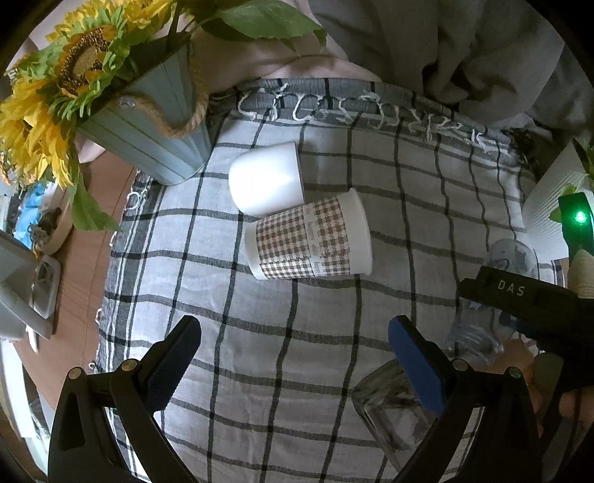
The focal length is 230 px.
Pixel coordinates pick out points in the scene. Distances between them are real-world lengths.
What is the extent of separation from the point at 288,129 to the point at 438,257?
244 mm

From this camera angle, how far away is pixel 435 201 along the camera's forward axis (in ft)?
0.746

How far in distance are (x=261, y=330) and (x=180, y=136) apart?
0.680 feet

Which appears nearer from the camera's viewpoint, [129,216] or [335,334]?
[335,334]

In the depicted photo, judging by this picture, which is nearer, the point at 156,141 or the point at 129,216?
the point at 156,141

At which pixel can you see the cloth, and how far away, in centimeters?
(297,334), 19.7 centimeters

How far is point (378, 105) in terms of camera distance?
242 millimetres

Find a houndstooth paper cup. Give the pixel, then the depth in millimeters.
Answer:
(308, 238), 164 millimeters

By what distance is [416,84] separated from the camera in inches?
8.47

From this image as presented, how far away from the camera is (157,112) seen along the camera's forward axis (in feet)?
0.482

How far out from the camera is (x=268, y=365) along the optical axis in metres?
0.190

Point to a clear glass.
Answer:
[394, 409]

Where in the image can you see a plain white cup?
(266, 178)

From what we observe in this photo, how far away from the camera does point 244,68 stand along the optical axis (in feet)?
0.746

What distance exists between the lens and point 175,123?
0.175 metres

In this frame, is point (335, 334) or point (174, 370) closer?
point (174, 370)

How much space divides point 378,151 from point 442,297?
0.189 m

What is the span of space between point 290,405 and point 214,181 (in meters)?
0.259

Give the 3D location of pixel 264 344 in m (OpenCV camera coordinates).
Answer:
(-0.027, 0.085, 0.196)

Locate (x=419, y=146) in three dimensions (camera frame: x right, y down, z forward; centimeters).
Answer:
(17.0, -14.3, 25.2)

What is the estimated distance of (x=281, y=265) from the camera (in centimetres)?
17.3
